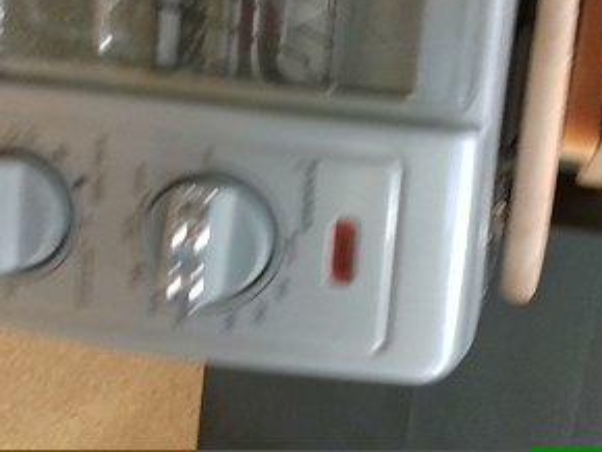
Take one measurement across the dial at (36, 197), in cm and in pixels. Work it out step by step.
Physical size: about 3.3 cm
Endpoints: (36, 158), (36, 268)
Size in pixels = 268 - 158 = 110 px
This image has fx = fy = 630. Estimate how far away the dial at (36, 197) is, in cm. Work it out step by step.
Distance = focal length * physical size / size in pixels = 630 * 3.3 / 110 = 18.9 cm
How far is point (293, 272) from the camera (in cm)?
18.2
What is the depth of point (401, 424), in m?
0.527
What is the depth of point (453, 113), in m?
0.181
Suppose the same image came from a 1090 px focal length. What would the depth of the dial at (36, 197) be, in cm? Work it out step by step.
Distance = focal length * physical size / size in pixels = 1090 * 3.3 / 110 = 32.7 cm
